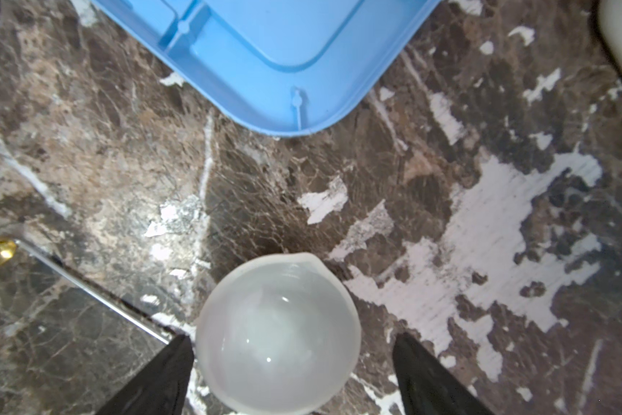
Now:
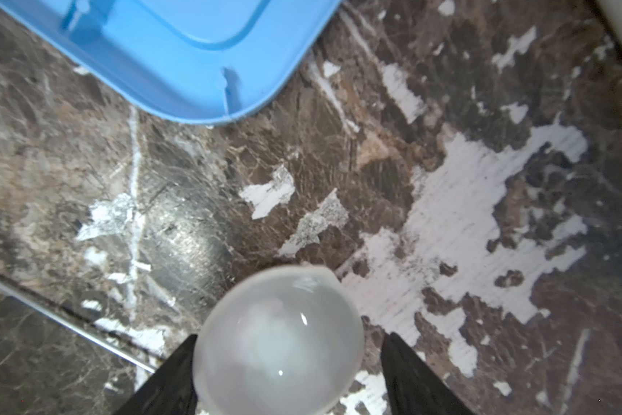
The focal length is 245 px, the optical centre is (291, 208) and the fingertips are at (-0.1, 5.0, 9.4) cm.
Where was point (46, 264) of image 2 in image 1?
[112, 258]
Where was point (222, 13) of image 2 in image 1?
[300, 40]
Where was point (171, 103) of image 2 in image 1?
[248, 114]
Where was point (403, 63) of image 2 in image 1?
[448, 93]
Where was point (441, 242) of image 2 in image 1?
[474, 253]
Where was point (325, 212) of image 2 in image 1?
[373, 220]
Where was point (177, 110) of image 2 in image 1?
[255, 122]
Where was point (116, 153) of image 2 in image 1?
[190, 158]
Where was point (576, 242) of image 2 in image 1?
[592, 258]
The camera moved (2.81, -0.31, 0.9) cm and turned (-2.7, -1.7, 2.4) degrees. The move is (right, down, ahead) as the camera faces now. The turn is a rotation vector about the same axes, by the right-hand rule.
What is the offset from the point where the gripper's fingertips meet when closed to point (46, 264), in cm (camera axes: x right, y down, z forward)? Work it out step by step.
Same point in image 1: (112, 258)
Lens distortion: small
Corrected for the turn = (112, 258) rotated by (2.7, 1.7, -2.4) degrees = (126, 252)
Shift in x = 126 - 46 = 80 px
Pixels from centre = 126 - 291 = -165 px
Depth = (focal length * move right - pixels from centre * move ahead) / shift = (245 * 2.81 - (-165) * 0.9) / 80 = (688.45 - (-148.5)) / 80 = 836.95 / 80 = 10.5 cm
Right of the camera ~ -10.6 cm
Down from the camera ~ 2.2 cm
From the fingertips = (right, down, depth) - fingertips = (-10.6, 2.2, 10.5) - (-0.1, 5.0, 9.4) = (-10.5, -2.8, 1.1) cm
Would closing now pinch that exact spot? no
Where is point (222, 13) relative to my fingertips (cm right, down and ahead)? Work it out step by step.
Same point in image 1: (300, 40)
Lens distortion: small
Corrected for the turn = (300, 40) rotated by (2.7, 1.7, -2.4) degrees = (300, 22)
Shift in x = 300 - 222 = 78 px
Pixels from centre = 300 - 291 = 9 px
Depth = (focal length * move right - pixels from centre * move ahead) / shift = (245 * 2.81 - 9 * 0.9) / 78 = (688.45 - 8.1) / 78 = 680.35 / 78 = 8.7 cm
Right of the camera ~ -2.5 cm
Down from the camera ~ -6.5 cm
From the fingertips = (right, down, depth) - fingertips = (-2.5, -6.5, 8.7) - (-0.1, 5.0, 9.4) = (-2.4, -11.5, -0.7) cm
Would closing now pinch that exact spot? no
